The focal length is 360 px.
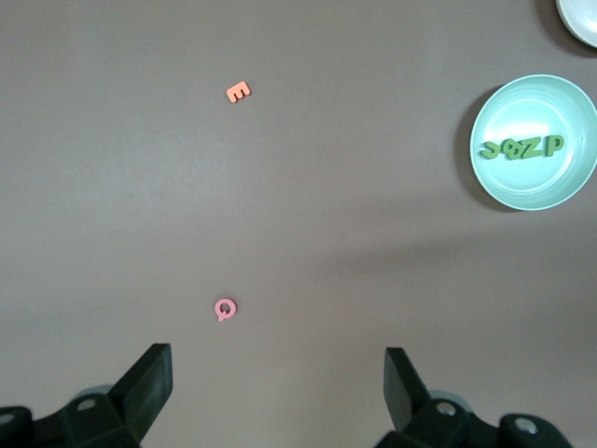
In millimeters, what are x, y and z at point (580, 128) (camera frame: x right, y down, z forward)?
(424, -151, 544)

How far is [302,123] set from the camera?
54.8 centimetres

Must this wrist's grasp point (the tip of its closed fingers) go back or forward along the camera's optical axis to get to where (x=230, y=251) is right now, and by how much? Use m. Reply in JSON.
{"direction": "forward", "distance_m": 0.406}

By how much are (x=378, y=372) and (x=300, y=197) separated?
0.318m

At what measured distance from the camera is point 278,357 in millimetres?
593

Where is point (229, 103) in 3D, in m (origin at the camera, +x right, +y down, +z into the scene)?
(-0.109, -0.188, 0.543)

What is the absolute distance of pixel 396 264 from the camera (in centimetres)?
57.8

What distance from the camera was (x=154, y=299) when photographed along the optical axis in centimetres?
57.7

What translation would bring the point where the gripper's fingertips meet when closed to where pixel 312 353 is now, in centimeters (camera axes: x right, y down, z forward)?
(2.8, 14.4, 42.9)

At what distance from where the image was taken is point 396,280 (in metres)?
0.581

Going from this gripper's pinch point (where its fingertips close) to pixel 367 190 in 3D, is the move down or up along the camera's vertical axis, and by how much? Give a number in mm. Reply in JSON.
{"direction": "up", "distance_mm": 120}

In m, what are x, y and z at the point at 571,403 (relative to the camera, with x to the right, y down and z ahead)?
(0.461, 0.300, 0.613)

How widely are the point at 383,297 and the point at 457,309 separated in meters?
0.124

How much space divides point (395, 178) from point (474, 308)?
25.1cm

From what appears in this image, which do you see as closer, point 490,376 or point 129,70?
point 129,70

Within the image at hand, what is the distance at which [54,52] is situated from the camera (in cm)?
53.0

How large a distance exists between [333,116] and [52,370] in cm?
61.1

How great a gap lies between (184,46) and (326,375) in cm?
56.2

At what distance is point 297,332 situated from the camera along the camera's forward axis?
23.17 inches

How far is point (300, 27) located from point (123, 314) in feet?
1.716

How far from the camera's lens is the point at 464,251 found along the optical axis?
57.7cm

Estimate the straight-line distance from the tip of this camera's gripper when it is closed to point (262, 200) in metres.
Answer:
0.414

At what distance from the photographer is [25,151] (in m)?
0.545

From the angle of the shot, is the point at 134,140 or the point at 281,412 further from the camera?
the point at 281,412
